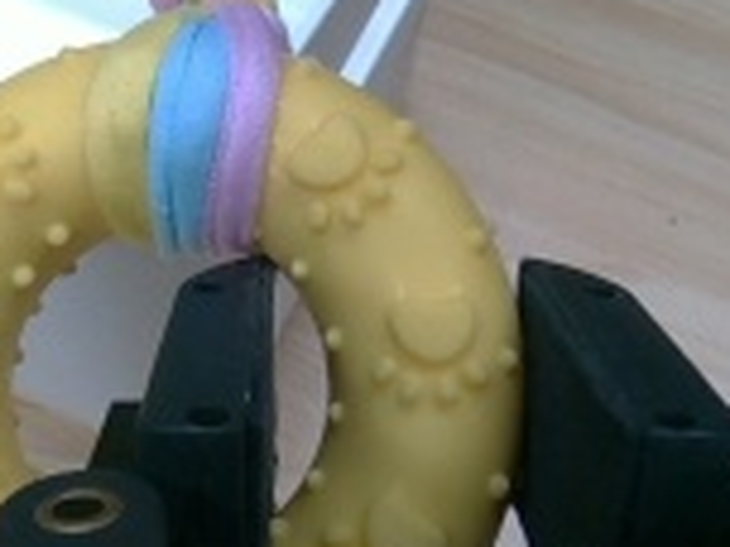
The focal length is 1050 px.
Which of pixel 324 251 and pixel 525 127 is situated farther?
pixel 525 127

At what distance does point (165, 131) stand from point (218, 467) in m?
0.034

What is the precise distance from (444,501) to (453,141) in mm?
263

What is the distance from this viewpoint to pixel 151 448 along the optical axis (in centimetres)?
7.3

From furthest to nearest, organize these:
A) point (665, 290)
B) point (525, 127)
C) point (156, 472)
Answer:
point (525, 127)
point (665, 290)
point (156, 472)

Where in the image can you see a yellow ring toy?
(401, 419)

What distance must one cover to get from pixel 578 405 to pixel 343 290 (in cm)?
2.4

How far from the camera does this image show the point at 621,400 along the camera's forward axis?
0.255 ft

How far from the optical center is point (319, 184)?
0.310 ft

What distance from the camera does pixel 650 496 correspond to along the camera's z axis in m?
0.074

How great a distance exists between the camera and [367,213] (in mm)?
95

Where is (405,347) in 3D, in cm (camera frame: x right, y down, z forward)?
(0.3, 0.7, 9.3)

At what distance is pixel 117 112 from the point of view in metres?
0.094

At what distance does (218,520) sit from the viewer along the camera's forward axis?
0.242 feet

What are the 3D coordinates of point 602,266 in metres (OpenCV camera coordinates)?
(0.073, -0.002, 0.330)

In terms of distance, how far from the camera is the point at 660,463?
73 millimetres

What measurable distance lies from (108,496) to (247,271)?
0.033m

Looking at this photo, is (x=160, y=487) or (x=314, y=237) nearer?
(x=160, y=487)
